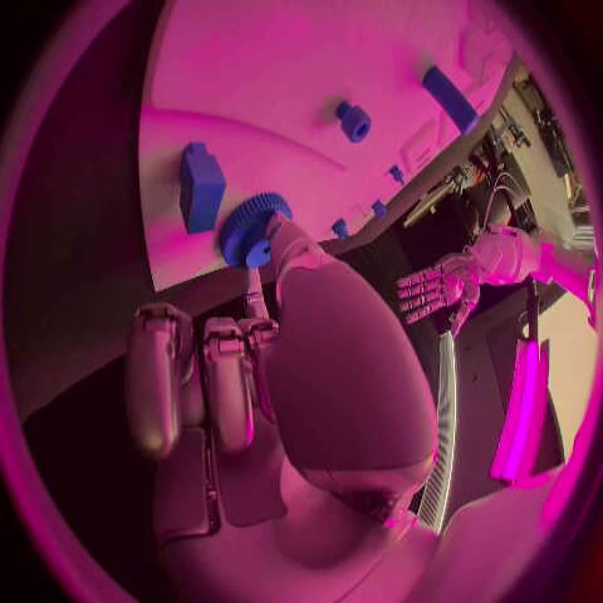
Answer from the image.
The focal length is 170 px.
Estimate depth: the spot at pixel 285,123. 61 millimetres
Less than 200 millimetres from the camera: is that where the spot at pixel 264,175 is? yes
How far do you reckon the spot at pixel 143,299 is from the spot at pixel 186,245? 62 millimetres
